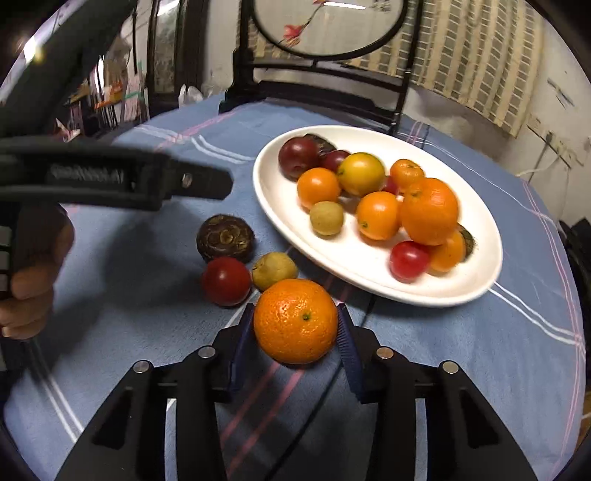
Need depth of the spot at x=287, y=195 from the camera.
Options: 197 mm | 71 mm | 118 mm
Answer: 197 mm
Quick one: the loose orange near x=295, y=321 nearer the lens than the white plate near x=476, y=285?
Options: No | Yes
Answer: Yes
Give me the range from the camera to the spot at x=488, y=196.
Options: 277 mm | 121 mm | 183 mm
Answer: 277 mm
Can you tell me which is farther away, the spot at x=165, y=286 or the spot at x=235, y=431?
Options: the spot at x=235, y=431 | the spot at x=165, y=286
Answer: the spot at x=165, y=286
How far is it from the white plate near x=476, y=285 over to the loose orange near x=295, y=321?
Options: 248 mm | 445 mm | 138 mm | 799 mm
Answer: 138 mm
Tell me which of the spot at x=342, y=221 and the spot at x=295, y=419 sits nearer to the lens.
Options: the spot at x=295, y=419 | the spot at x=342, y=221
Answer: the spot at x=295, y=419
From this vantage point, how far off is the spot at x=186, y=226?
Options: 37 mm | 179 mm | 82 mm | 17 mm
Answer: 179 mm
